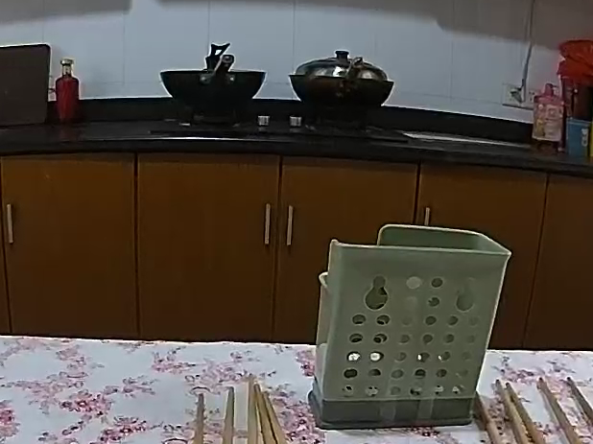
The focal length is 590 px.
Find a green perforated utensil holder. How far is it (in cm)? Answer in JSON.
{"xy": [409, 305], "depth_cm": 40.4}
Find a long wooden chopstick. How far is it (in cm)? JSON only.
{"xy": [280, 443], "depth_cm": 40.7}
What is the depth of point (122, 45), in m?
1.913
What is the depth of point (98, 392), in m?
0.469
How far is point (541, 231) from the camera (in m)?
1.575
